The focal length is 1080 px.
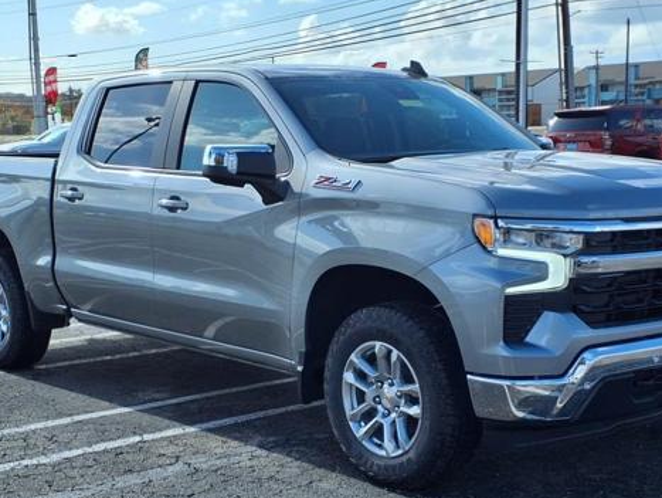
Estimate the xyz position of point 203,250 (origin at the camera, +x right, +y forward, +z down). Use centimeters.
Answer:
(-65, 555, 1)

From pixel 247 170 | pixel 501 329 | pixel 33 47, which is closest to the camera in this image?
pixel 501 329

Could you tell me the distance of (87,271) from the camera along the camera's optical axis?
638cm

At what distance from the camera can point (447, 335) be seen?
451 centimetres

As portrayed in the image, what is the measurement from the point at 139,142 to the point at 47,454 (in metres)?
1.83

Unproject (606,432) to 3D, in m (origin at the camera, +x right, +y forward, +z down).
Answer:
(1.12, 4.37, 0.75)

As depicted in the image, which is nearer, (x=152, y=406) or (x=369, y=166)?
(x=369, y=166)

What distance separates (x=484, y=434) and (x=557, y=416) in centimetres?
49

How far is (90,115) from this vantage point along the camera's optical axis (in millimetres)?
6654

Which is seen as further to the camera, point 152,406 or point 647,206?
point 152,406

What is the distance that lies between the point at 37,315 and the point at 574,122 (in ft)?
56.8

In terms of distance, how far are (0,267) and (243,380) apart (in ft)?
5.93

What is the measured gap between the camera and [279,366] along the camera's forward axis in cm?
528

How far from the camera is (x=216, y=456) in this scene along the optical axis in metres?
5.34

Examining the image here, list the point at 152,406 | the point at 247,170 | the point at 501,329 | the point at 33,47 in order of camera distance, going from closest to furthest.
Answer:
the point at 501,329 → the point at 247,170 → the point at 152,406 → the point at 33,47

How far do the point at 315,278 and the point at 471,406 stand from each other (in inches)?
37.9

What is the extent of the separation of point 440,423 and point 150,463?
1602mm

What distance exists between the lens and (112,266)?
6201 millimetres

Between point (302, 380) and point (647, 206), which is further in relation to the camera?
point (302, 380)

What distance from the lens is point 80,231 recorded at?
21.0 ft

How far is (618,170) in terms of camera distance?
468 centimetres

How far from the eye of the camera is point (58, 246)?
663 centimetres

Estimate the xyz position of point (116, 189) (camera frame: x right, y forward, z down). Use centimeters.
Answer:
(-121, 611, -33)
